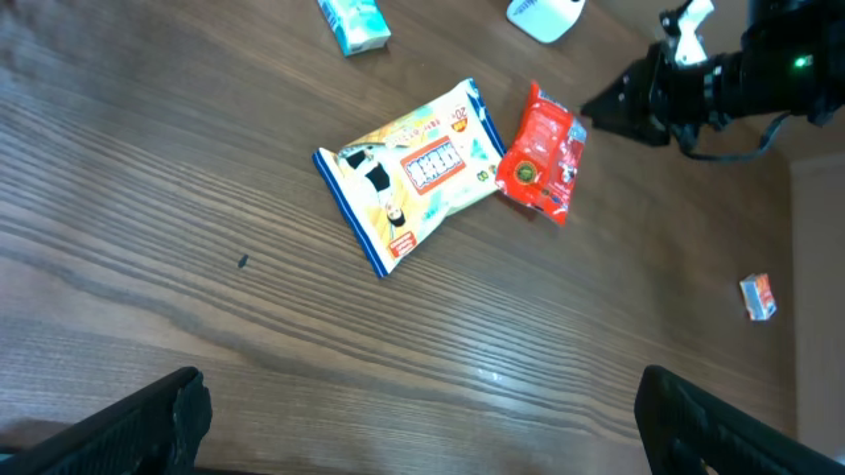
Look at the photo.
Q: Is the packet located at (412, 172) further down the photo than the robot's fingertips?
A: No
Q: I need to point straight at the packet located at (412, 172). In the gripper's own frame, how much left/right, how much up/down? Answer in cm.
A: Left: 1.1 cm / down: 6.0 cm
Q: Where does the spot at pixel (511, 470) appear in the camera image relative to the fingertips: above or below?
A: Below
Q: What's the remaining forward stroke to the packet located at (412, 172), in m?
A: Roughly 0.353 m
